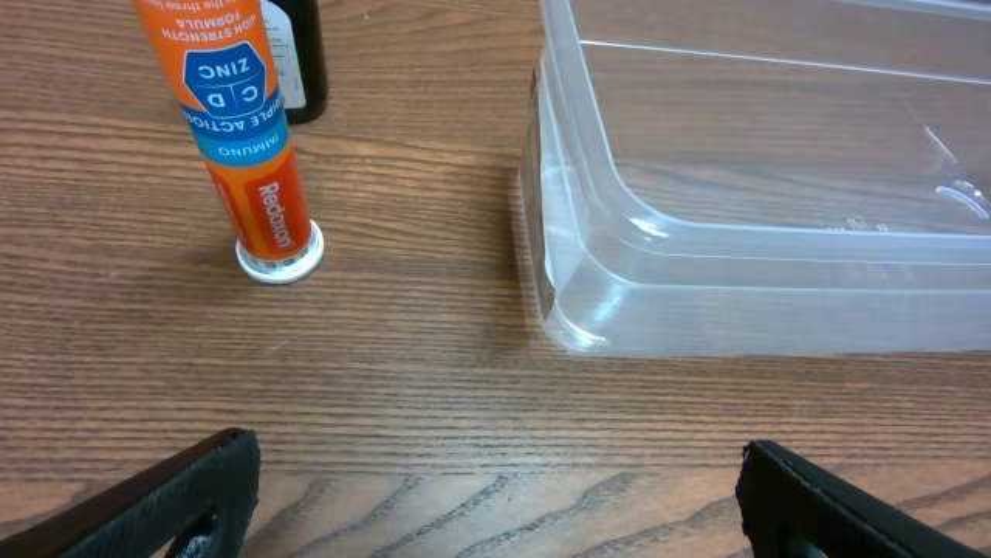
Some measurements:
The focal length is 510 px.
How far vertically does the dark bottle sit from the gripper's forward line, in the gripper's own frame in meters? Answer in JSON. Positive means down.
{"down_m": -0.073}
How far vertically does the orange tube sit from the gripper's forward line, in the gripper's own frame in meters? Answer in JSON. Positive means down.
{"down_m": -0.072}
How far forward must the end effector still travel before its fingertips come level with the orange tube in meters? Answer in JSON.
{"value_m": 0.060}
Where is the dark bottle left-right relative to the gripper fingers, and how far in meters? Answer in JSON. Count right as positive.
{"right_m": -0.085}
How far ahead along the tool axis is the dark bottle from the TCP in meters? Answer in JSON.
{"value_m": 0.163}
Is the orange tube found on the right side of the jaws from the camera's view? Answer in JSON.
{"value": false}
